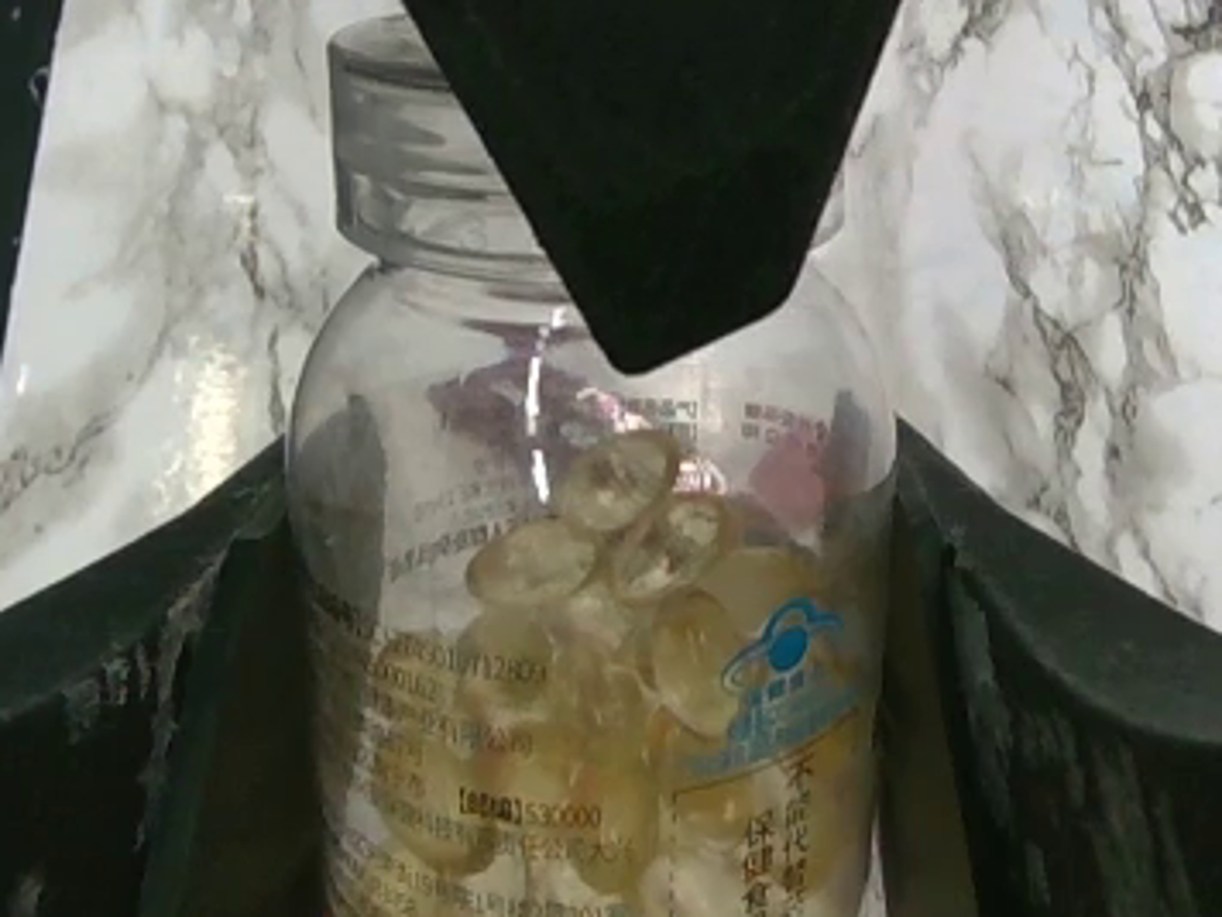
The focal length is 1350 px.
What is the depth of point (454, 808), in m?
0.097
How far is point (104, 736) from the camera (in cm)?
7.3
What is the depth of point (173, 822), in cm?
8.4
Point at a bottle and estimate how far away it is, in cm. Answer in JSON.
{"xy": [595, 582], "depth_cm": 9.2}
